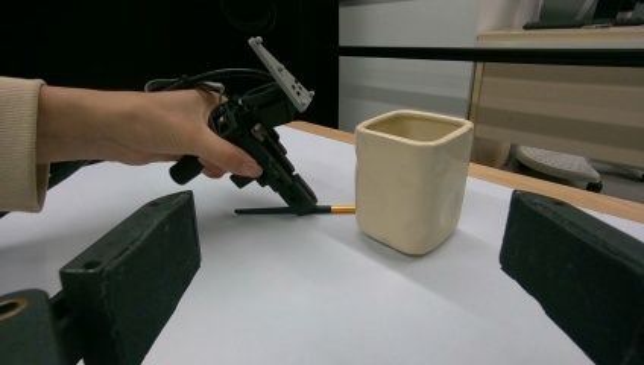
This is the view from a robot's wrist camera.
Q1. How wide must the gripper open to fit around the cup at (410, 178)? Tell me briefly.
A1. 3.7 inches wide.

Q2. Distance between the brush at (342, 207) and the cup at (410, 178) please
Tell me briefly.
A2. About 4.9 inches, straight-line.

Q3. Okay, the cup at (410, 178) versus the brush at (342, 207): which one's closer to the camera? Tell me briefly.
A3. It's the cup.

